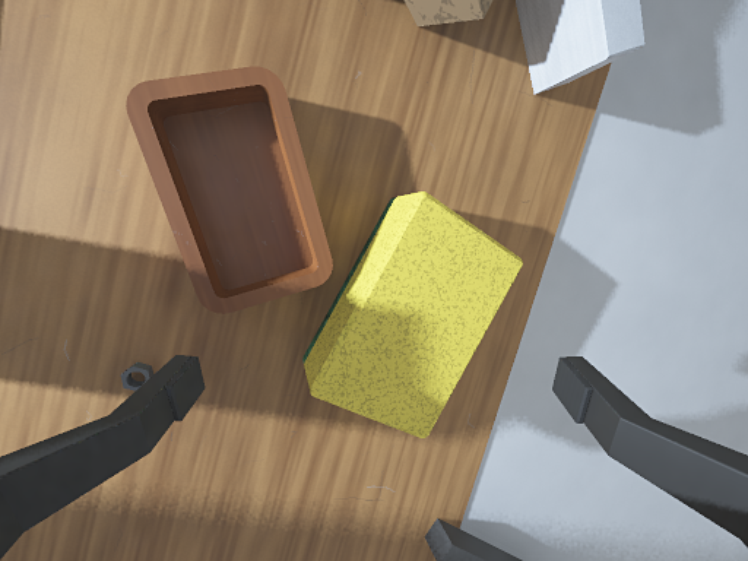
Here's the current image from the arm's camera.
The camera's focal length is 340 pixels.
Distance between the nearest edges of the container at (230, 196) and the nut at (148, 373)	4 cm
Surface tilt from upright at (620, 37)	90°
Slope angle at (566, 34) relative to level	90°
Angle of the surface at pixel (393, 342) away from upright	90°
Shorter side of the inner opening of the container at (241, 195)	4 cm
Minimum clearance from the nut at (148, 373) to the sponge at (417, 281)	6 cm
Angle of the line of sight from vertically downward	19°
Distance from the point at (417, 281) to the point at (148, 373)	11 cm
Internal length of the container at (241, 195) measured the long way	7 cm
